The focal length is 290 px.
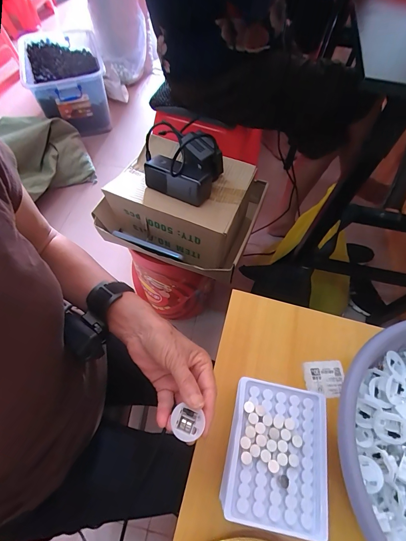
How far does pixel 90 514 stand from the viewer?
398mm

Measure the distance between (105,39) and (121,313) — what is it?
1526 millimetres

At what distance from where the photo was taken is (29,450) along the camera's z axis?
0.311m

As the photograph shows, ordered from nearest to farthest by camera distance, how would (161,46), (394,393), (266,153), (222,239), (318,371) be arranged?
(394,393)
(318,371)
(222,239)
(161,46)
(266,153)

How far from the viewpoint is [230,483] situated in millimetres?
285

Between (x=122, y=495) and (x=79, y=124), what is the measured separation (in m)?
1.322

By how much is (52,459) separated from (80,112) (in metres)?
1.279

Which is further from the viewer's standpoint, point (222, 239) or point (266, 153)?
point (266, 153)

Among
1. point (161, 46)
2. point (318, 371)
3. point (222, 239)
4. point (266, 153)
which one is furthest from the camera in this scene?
point (266, 153)

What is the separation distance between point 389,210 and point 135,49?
54.78 inches

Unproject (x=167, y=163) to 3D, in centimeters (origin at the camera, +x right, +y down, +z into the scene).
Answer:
(-6.6, -20.3, 54.6)

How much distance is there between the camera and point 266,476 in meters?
0.290

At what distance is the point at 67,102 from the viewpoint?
3.725 feet

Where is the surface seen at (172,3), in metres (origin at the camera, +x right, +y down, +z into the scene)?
(-0.059, -0.514, 0.554)

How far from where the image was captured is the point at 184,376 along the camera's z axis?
0.281 metres

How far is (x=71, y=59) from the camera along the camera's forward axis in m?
1.265

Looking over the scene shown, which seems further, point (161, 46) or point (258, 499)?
point (161, 46)

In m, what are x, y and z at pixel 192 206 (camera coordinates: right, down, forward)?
(-0.020, -0.122, 0.550)

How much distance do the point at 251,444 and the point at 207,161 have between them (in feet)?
1.455

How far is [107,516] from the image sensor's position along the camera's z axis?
0.400m

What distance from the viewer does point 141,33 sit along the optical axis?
52.30 inches

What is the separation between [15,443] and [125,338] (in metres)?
0.144
